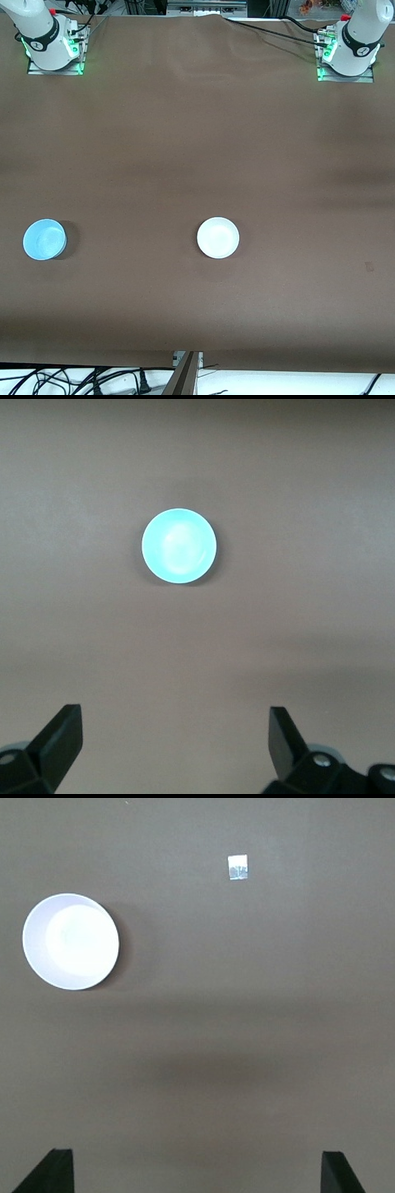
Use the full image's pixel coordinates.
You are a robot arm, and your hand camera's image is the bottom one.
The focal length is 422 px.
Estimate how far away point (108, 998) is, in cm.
58.3
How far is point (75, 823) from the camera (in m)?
0.531
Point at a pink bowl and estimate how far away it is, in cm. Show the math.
Position in the image: (72, 942)
Edges: (35, 906), (106, 976)
Span in pixels = √((106 − 35)² + (976 − 906)²) = 100 px
True span ≈ 12.3 cm
Depth = focal length × true span ÷ span in pixels = 422 × 12.3 ÷ 100 = 51.9 cm
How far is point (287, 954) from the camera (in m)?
0.573
